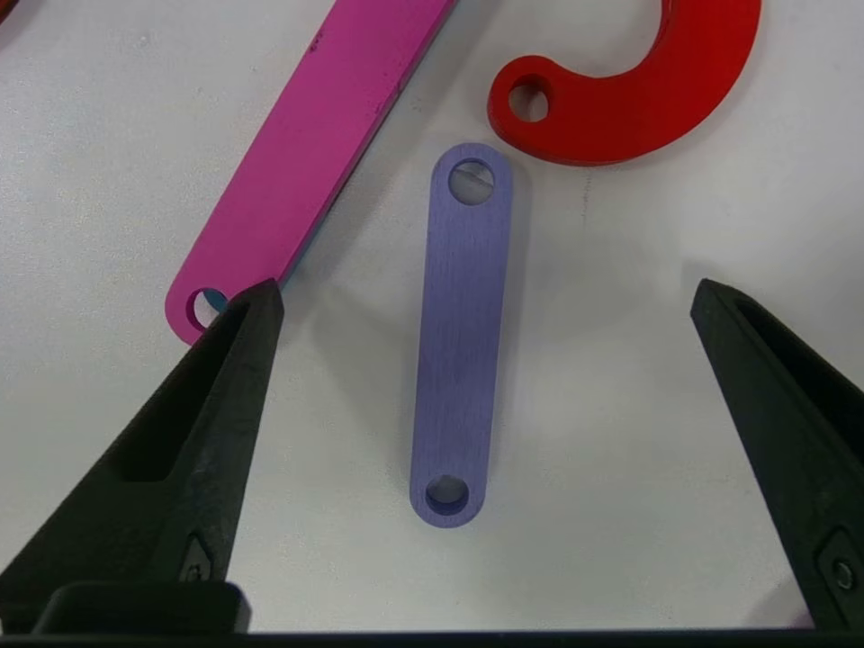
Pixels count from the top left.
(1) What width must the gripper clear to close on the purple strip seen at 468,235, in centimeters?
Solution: 1.8 cm
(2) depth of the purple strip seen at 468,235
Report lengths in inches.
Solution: 5.1 in
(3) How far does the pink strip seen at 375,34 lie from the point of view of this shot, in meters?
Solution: 0.118 m
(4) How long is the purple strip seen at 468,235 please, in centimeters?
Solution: 8.9 cm
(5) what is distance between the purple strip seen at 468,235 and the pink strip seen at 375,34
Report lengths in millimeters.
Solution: 46 mm
